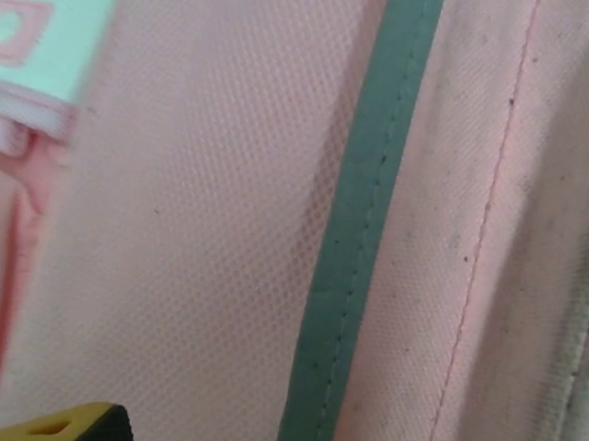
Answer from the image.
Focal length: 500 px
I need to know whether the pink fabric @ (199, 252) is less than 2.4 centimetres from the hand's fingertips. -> No
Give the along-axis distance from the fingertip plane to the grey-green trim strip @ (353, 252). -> Roughly 1.4 centimetres.
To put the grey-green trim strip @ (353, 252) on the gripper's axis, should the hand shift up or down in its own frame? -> Up.
